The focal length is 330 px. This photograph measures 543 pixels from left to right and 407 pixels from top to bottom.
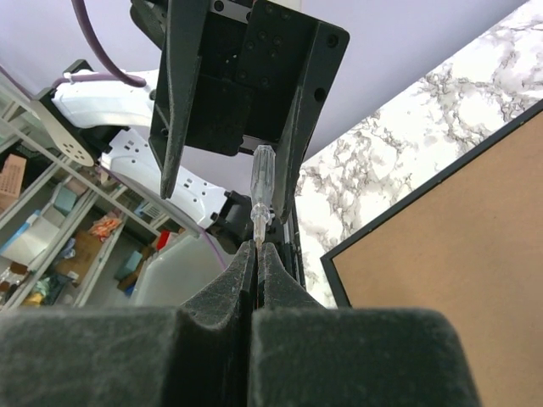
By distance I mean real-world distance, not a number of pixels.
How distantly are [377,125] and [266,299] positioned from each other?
0.65 meters

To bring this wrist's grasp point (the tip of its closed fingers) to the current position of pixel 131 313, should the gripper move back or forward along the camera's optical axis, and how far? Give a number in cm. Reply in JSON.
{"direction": "back", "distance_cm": 11.5}

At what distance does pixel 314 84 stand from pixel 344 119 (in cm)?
60.6

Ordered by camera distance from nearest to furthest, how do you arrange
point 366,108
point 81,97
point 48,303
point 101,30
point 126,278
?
point 81,97 < point 101,30 < point 366,108 < point 48,303 < point 126,278

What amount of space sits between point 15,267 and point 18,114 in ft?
3.30

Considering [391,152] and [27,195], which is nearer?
[391,152]

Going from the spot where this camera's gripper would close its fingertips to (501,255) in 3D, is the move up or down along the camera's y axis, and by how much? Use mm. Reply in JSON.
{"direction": "down", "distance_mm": 32}

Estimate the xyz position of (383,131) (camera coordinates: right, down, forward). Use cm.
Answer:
(21.3, -14.5, 64.3)

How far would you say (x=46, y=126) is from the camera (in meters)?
0.45

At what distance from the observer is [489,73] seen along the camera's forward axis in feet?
1.78

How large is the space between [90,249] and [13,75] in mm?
1887

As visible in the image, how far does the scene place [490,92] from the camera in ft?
1.68

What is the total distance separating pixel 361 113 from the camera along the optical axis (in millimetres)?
763

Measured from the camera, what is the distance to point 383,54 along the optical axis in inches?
27.18

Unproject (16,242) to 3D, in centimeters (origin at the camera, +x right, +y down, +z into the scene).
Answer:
(-150.5, 21.6, 191.8)

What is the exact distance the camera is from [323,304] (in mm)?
475

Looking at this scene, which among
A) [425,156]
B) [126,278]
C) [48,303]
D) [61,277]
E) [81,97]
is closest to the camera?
[81,97]

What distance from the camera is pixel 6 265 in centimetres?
184.2

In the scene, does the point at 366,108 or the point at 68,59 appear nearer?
the point at 68,59

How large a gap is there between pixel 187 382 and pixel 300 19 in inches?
8.04

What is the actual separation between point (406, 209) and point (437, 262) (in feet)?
0.33

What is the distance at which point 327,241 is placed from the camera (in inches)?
21.88

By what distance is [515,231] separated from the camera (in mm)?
346

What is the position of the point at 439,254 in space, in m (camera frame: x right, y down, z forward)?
(0.195, 0.058, 0.389)

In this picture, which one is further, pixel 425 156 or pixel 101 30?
pixel 101 30

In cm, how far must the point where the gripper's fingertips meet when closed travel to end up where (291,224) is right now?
50.9

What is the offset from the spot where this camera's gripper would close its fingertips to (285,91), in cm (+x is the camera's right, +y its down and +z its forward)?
(1.3, -9.1, 6.0)
